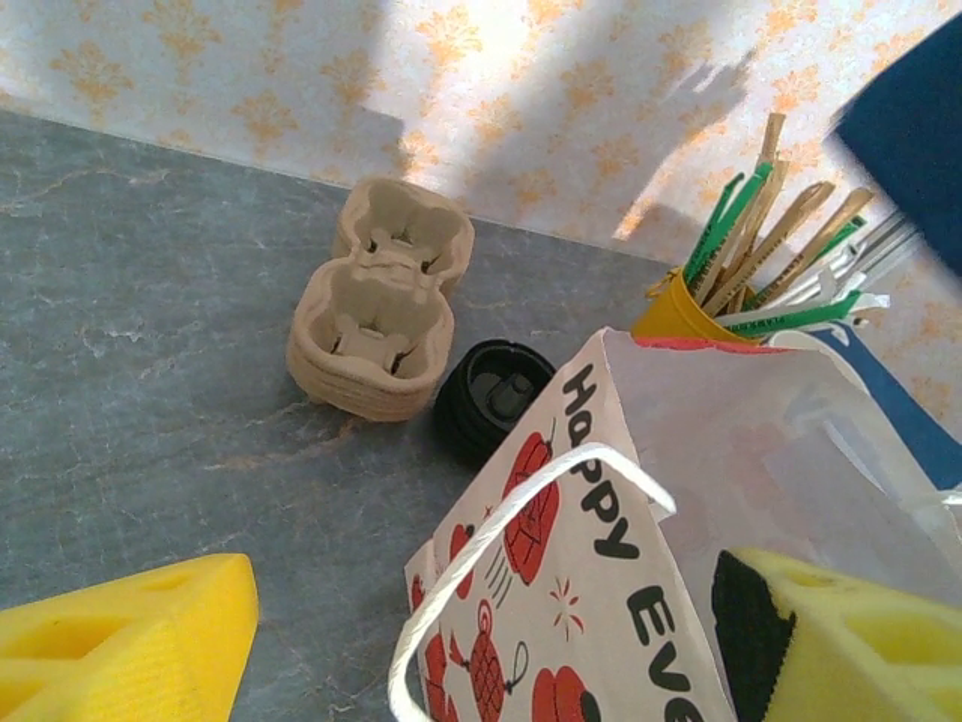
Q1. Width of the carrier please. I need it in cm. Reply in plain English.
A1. The carrier measures 10.5cm across.

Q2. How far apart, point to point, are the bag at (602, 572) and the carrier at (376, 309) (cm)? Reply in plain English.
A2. The carrier lies at a distance from the bag of about 30.6cm.

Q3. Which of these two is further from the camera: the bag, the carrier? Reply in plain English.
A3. Of the bag and the carrier, the one farther from the camera is the carrier.

